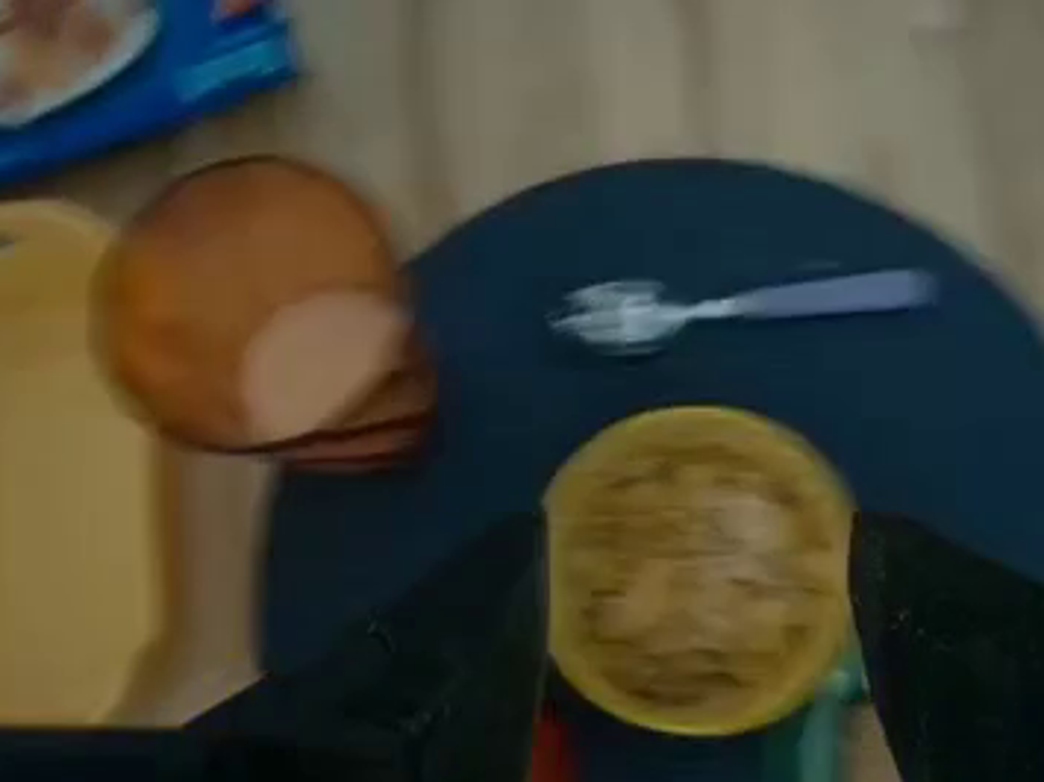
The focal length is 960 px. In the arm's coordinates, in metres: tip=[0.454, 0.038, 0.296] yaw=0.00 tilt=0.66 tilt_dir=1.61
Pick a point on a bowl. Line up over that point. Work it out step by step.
Bowl: at (692, 568)
Going straight down, the gripper lands at: (686, 650)
Gap right in the picture ~ 0.003 m
Gap up in the picture ~ 0.029 m
Picture right, in the arm's axes = (cos(yaw), sin(yaw)) = (cos(0.00), sin(0.00)) = (1.000, 0.000)
Picture up, in the arm's axes = (-sin(yaw), cos(yaw)) = (0.000, 1.000)
Move = gap right * picture right + gap up * picture up = 0.003 * (1.000, 0.000) + 0.029 * (0.000, 1.000) = (0.003, 0.029) m
Goal = tip + move = (0.454, 0.038) + (0.003, 0.029) = (0.457, 0.067) m
Length of the move = sqrt(0.003**2 + 0.029**2) = 0.029 m
Lined up to begin with (within 0.02 m)? 0.029 >= 0.02, so no
